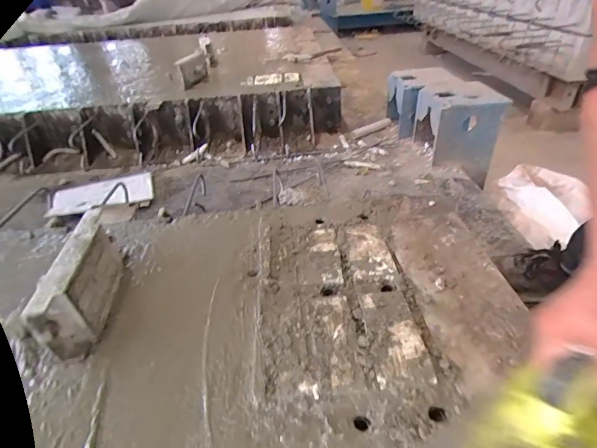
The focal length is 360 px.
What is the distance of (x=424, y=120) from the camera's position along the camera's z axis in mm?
1277

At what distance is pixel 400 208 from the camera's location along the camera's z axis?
685 mm

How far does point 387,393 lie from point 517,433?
125 mm

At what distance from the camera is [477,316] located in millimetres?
477

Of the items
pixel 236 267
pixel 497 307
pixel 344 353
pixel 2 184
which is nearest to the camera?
pixel 344 353

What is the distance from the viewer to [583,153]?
1980mm

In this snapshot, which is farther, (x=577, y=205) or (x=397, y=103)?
(x=397, y=103)

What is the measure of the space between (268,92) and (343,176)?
19.61 inches

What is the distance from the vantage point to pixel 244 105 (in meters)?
1.347

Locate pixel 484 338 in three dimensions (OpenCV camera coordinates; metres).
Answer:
(0.230, 0.142, 0.450)

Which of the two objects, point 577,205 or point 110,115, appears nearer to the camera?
point 577,205

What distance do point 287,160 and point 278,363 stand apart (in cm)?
96.6

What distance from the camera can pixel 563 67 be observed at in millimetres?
1872

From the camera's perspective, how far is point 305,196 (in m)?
1.073

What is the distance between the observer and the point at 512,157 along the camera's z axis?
85.78 inches

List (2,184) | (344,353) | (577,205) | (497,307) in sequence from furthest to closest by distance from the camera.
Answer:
1. (2,184)
2. (577,205)
3. (497,307)
4. (344,353)

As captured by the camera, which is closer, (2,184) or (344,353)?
(344,353)

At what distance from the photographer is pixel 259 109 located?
1362mm

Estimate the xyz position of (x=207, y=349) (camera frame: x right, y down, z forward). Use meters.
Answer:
(-0.118, 0.161, 0.467)

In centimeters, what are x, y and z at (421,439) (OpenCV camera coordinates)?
(12.2, 21.4, 36.1)

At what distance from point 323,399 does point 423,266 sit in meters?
0.263

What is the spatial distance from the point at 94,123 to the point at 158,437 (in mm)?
1313

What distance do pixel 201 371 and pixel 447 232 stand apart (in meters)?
0.448
